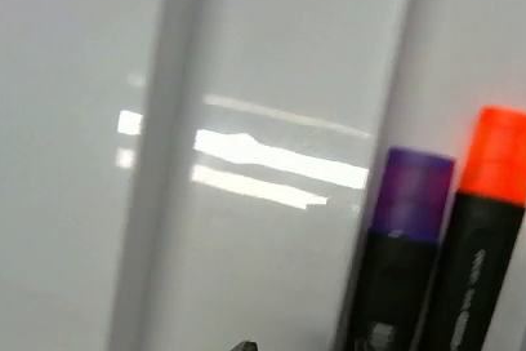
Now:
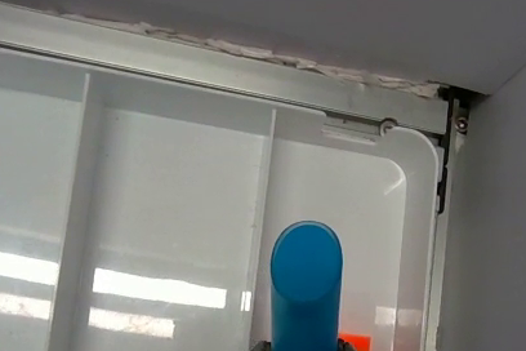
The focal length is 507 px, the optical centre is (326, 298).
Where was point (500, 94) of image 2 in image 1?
out of view
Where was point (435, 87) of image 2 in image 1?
out of view
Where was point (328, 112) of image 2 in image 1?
out of view
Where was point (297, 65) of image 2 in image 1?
out of view
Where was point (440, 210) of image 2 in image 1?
out of view
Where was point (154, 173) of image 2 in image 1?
out of view
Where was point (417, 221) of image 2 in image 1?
out of view
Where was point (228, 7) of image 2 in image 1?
out of view
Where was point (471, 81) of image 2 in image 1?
out of view
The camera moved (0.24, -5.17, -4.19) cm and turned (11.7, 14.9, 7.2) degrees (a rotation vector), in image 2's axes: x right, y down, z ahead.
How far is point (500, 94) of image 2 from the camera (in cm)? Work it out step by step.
Same point in image 1: out of view, so can't triangulate
Depth ~ 27.2 cm
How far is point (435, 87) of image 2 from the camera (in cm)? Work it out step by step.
Same point in image 1: out of view, so can't triangulate
Depth ~ 28.7 cm
